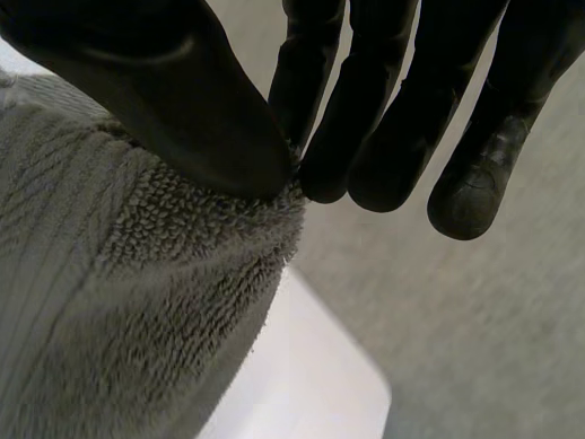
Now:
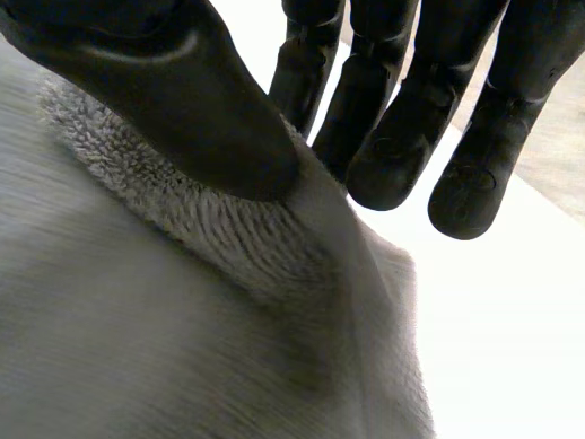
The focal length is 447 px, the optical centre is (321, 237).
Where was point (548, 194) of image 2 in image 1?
[320, 295]
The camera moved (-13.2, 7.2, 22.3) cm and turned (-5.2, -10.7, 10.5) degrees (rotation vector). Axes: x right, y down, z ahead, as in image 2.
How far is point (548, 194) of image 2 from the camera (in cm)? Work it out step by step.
Same point in image 1: (320, 295)
Lens distortion: small
Corrected for the turn = (320, 295) rotated by (5.2, 10.7, -10.5) degrees = (411, 246)
Disparity in x = 411 − 548 = -137 px
Pixels from centre = 411 − 321 = 90 px
Depth = (focal length × move right − pixels from centre × move ahead) ÷ disparity = (447 × (-13.2) − 90 × 22.3) ÷ (-137) = (-5900.4 − 2007) ÷ (-137) = -7907.4 ÷ (-137) = 57.7 cm
